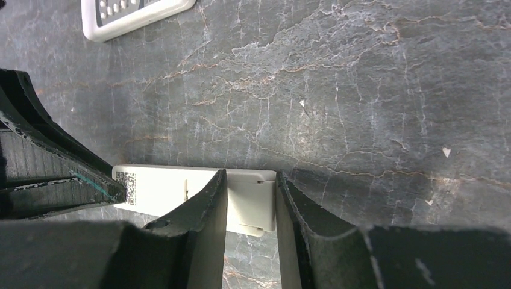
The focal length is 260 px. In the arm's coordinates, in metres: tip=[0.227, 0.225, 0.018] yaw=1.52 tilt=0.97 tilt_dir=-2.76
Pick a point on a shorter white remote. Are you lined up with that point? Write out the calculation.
Shorter white remote: pixel (112, 17)
Where the gripper would land, going straight down: (251, 174)
Error right in the image ≈ -0.132 m
Error up in the image ≈ 0.118 m
Image right, in the arm's axes = (cos(yaw), sin(yaw)) = (cos(1.52), sin(1.52)) = (0.051, 0.999)
Image up, in the arm's axes = (-sin(yaw), cos(yaw)) = (-0.999, 0.051)
Move = error right × image right + error up × image up = -0.132 × (0.051, 0.999) + 0.118 × (-0.999, 0.051) = (-0.125, -0.126) m
Goal = tip + move = (0.227, 0.225) + (-0.125, -0.126) = (0.102, 0.099) m
Distance to move = √((-0.125)² + (-0.126)²) = 0.177 m
Lined up (within 0.02 m)? 0.177 ≥ 0.02, so no
